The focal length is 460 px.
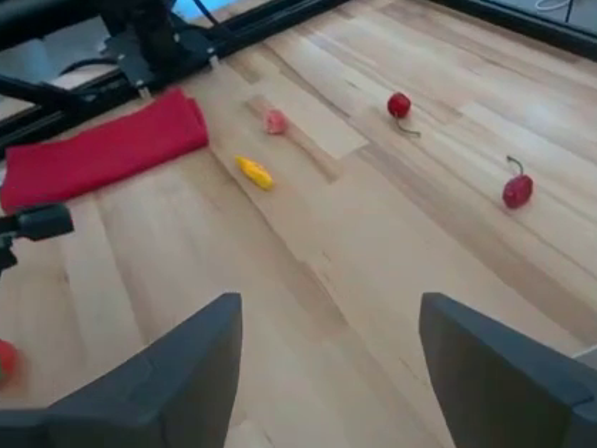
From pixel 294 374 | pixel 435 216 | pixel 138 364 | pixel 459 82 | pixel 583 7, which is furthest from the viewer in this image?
pixel 583 7

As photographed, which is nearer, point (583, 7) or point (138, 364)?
point (138, 364)

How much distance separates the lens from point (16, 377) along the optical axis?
364 mm

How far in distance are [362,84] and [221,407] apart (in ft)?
1.697

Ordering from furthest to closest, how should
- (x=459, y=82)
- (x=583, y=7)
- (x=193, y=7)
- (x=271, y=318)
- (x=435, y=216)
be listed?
(x=583, y=7)
(x=193, y=7)
(x=459, y=82)
(x=435, y=216)
(x=271, y=318)

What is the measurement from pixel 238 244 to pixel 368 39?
373mm

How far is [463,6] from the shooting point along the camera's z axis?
0.624 metres

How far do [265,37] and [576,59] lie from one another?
411 millimetres

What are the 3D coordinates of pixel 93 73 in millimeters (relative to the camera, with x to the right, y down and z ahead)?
(-322, -236, 719)

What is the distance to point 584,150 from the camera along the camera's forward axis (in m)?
0.410

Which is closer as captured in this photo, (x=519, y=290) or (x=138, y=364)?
(x=138, y=364)

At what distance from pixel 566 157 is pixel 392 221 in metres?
0.167

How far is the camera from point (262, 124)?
1.757 ft

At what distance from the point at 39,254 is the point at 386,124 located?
382mm

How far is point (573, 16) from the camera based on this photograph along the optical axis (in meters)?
2.178

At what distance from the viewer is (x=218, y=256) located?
411 mm

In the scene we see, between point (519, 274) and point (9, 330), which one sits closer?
point (519, 274)

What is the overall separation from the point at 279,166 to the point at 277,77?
0.181 metres

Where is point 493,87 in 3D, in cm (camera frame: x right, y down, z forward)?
(21.1, -14.7, 49.9)

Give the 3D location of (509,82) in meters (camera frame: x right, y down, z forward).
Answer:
(0.229, -0.154, 0.500)

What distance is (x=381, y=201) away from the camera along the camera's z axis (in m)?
0.417

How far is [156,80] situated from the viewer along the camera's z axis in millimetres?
630

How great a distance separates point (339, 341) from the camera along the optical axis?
330 millimetres
